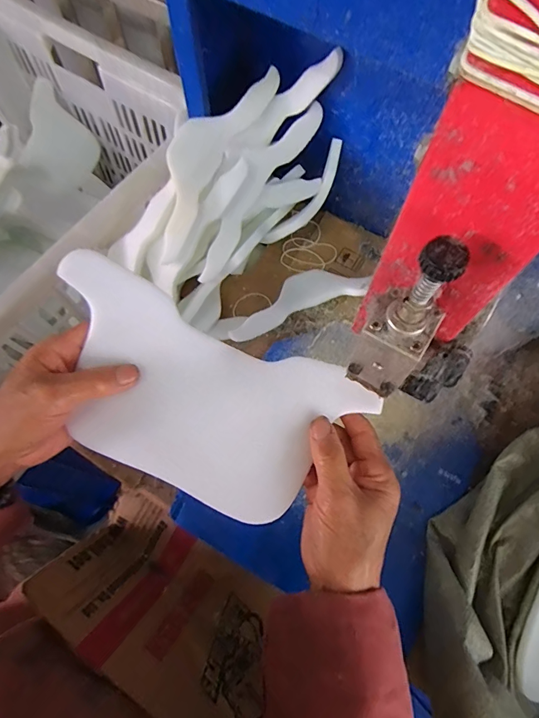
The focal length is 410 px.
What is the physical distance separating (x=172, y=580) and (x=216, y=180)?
1.606ft

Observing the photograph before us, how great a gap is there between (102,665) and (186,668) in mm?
88

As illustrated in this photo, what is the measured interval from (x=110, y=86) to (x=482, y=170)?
0.709 metres

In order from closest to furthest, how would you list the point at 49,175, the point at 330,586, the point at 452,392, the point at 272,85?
1. the point at 330,586
2. the point at 272,85
3. the point at 452,392
4. the point at 49,175

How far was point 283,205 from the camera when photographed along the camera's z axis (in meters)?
0.564

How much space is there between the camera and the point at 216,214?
488mm

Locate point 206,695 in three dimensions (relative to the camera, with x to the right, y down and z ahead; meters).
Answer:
(-0.062, 0.332, 0.402)

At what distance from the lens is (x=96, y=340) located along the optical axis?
31.5 centimetres

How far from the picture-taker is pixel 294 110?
1.622 feet

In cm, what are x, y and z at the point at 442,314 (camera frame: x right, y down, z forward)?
(9.4, -2.4, 22.2)

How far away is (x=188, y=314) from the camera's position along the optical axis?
0.530 metres

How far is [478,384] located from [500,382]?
0.034 metres

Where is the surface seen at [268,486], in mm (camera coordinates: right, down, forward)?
(-1, 97, 310)

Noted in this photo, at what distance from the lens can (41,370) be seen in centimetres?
29.6

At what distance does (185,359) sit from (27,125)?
0.786m

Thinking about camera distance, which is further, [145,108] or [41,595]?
[145,108]

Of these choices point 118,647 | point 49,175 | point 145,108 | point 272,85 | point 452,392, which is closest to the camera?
point 118,647

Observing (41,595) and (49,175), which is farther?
(49,175)

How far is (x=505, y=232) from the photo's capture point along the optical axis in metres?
0.164

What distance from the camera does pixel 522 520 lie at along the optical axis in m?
0.421

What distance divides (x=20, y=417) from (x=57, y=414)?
0.89 inches

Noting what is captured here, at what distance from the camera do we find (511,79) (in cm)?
12.1
